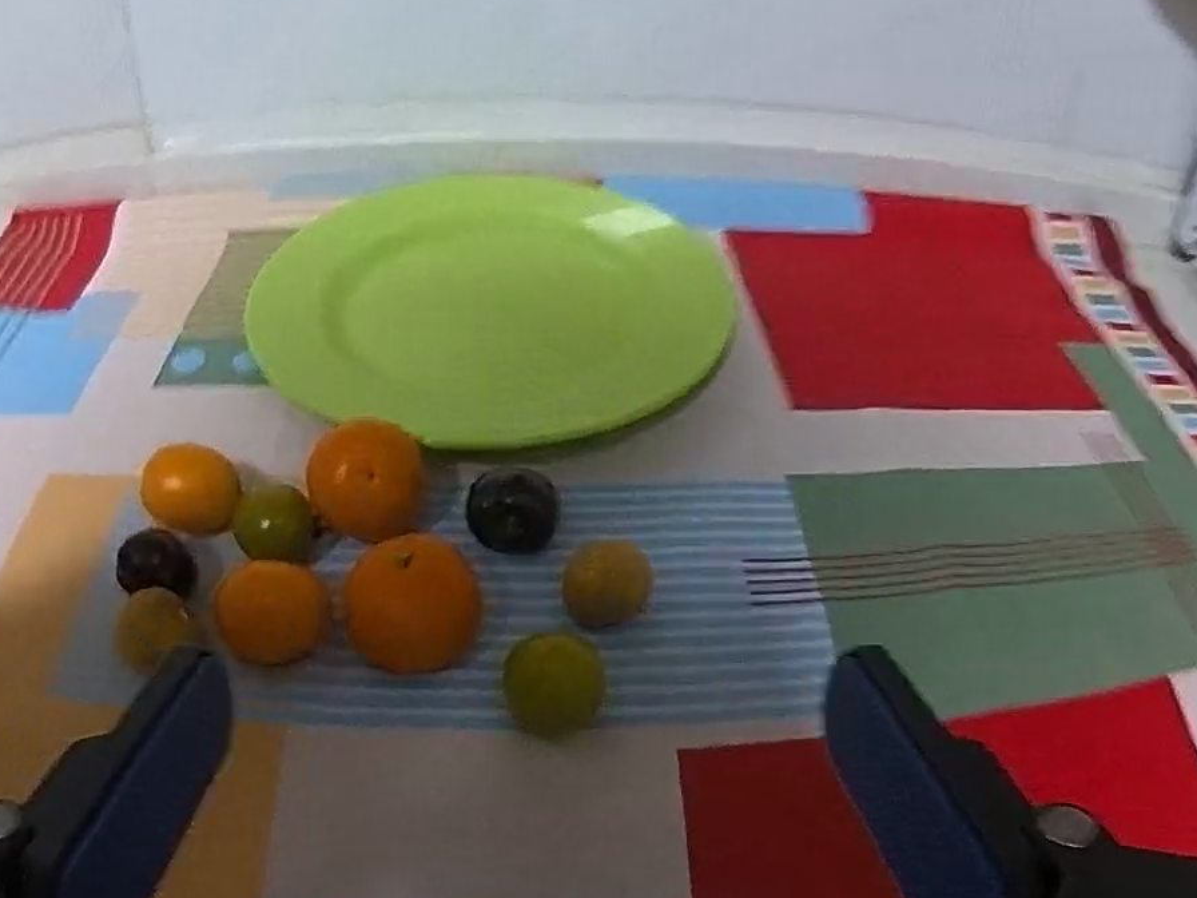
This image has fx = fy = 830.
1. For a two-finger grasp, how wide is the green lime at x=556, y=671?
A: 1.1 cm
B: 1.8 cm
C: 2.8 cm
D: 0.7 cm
C
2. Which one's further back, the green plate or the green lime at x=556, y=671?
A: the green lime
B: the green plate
B
